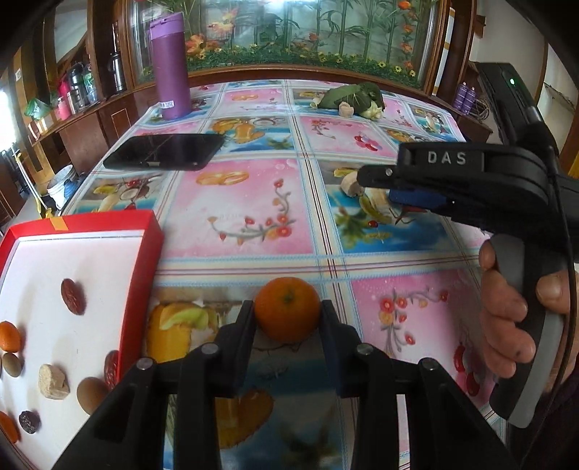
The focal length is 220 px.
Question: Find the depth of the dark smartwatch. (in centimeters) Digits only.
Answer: Not in this picture

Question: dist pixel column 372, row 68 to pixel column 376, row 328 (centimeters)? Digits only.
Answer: 140.7

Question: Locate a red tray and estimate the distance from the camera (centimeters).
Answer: column 141, row 268, 11.9 cm

